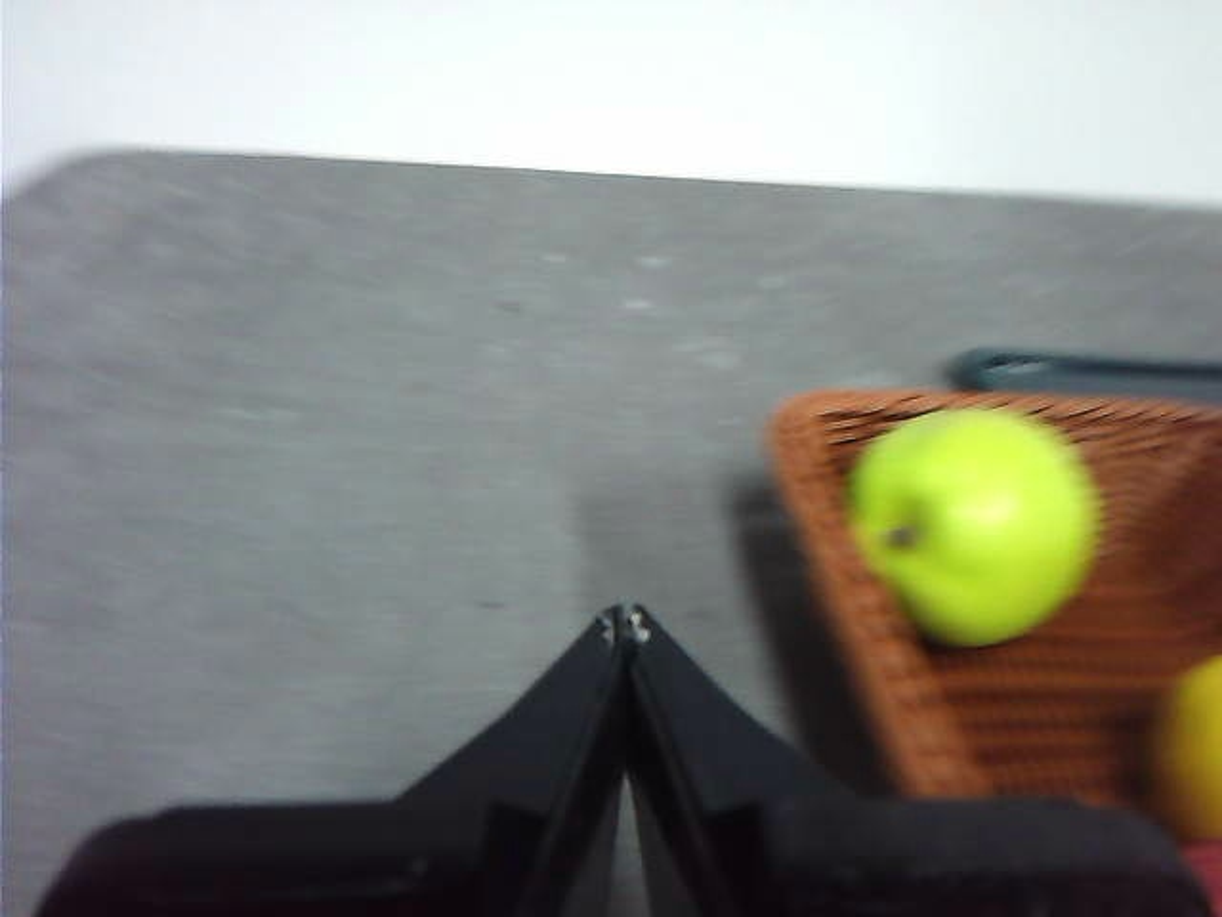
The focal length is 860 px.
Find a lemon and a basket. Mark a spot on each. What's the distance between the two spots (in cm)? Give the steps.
Lemon: at (1192, 746), depth ≈ 22.3 cm
Basket: at (957, 650), depth ≈ 28.5 cm
Gap across the image ≈ 3.9 cm
Depth gap = 28.5 - 22.3 = 6.2 cm
Distance = √(gap across the image² + depth gap²) = √(3.9² + 6.2²) = 7.3 cm
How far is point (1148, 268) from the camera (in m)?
0.67
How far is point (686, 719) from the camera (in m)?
0.10
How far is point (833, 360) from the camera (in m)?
0.48
